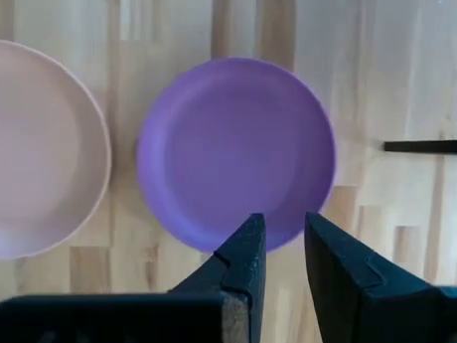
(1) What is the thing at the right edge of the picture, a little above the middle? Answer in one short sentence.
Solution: It is a thin, black, stick-like object that is only partly in view.
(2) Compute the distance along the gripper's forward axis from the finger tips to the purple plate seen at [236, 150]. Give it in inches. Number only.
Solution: 9.0
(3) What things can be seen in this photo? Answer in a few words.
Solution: Two plates, a wooden surface, black gripper fingers, a thin black object
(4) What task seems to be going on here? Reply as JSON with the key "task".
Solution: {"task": "possibly reaching for a dish with a gripper"}
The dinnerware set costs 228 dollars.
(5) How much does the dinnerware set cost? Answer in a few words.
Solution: 228 dollars
